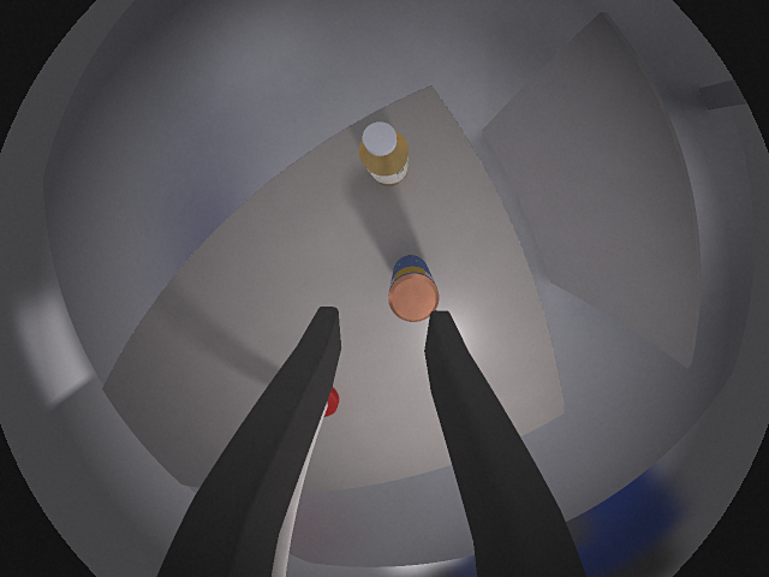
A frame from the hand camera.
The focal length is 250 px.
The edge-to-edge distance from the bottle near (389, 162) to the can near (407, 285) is 10.6 cm.
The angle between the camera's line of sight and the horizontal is 73 degrees.
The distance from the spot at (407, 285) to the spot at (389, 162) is 12.5 cm.
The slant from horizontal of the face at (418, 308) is 0 degrees.
